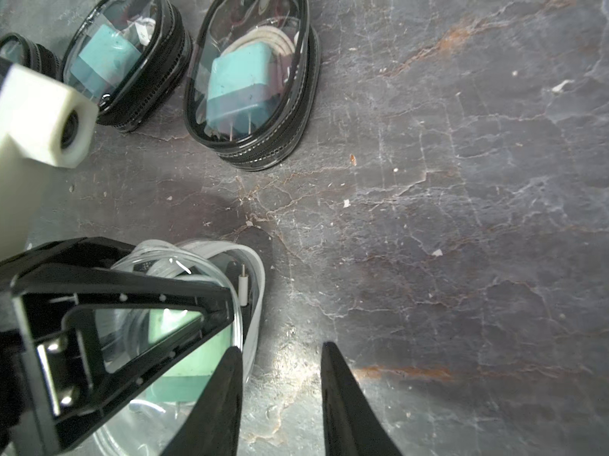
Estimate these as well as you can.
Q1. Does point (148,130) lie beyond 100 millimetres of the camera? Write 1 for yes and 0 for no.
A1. 1

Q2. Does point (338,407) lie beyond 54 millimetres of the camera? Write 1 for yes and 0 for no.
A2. 1

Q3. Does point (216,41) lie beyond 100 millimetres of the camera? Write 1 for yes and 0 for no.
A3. 1

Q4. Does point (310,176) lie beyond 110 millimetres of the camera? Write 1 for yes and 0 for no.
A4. 1

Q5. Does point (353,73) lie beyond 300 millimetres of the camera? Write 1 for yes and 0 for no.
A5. 0

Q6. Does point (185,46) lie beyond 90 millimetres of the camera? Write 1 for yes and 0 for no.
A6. 1

